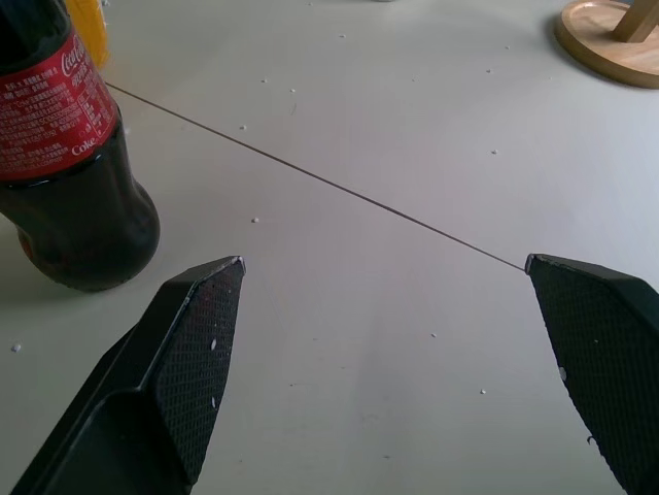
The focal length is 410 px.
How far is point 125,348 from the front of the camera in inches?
2.48

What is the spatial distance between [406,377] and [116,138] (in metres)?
0.158

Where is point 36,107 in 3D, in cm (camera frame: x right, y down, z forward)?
(-8.9, -4.3, 12.3)

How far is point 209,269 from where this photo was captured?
0.085m

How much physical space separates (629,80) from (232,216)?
389 millimetres

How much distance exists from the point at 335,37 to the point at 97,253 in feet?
0.938

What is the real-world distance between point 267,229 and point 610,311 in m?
0.178

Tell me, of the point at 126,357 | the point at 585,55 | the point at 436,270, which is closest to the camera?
the point at 126,357

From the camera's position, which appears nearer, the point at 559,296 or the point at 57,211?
the point at 559,296

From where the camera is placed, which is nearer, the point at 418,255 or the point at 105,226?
the point at 105,226

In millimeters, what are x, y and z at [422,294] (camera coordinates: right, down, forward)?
(51, 25, 214)

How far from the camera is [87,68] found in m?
0.134

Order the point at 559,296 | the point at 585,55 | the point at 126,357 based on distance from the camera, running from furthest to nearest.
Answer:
the point at 585,55, the point at 559,296, the point at 126,357

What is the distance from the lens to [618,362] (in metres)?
0.068

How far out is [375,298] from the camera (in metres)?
0.210

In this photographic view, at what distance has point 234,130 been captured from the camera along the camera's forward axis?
27.3 cm

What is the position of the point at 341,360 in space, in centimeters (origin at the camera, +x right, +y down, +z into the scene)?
(0.7, 5.2, 18.8)

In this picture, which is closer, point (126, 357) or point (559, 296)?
point (126, 357)

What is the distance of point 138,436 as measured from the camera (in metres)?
0.060

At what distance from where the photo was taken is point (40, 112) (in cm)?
12.5

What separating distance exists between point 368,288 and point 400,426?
2.68 inches

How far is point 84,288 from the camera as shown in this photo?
0.190 metres
